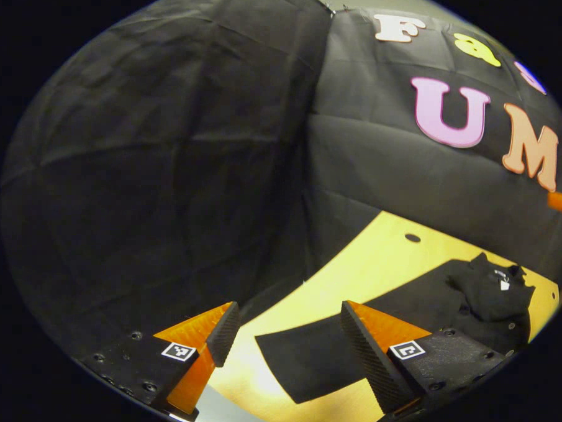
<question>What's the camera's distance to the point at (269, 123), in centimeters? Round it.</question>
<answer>55 cm</answer>
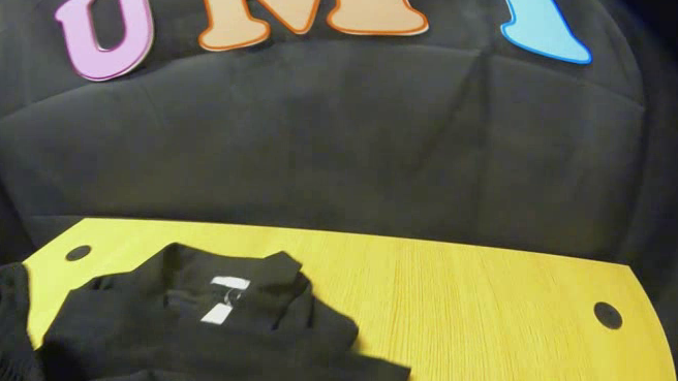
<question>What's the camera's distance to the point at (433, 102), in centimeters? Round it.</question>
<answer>50 cm</answer>
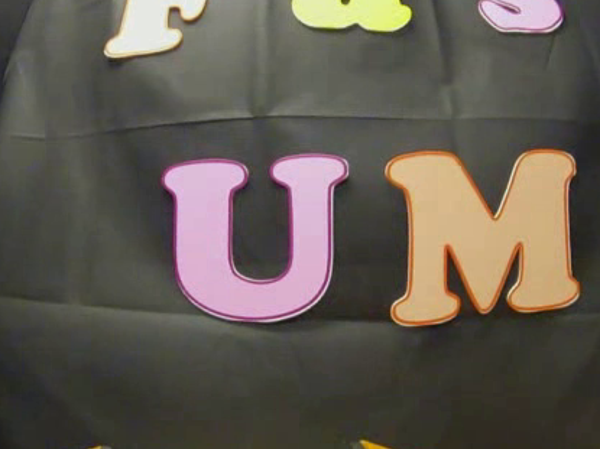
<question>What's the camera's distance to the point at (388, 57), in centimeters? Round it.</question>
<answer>79 cm</answer>
